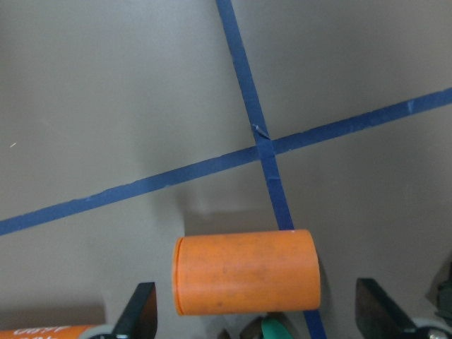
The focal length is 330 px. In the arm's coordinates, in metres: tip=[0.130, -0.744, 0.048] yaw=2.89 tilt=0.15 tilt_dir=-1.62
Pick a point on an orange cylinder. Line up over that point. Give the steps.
Orange cylinder: at (246, 272)
Spot straight below the gripper: (252, 276)
Offset right in the image ~ -0.003 m
Offset up in the image ~ 0.002 m
Image right, in the arm's axes = (cos(yaw), sin(yaw)) = (cos(2.89), sin(2.89)) = (-0.969, 0.249)
Image up, in the arm's axes = (-sin(yaw), cos(yaw)) = (-0.249, -0.969)
Move = offset right * image right + offset up * image up = -0.003 * (-0.969, 0.249) + 0.002 * (-0.249, -0.969) = (0.002, -0.003) m
Goal = tip + move = (0.130, -0.744) + (0.002, -0.003) = (0.132, -0.747) m
Distance to move = sqrt(0.002**2 + (-0.003)**2) = 0.004 m
Lined up before the move (within 0.02 m)? 0.004 < 0.02, so yes
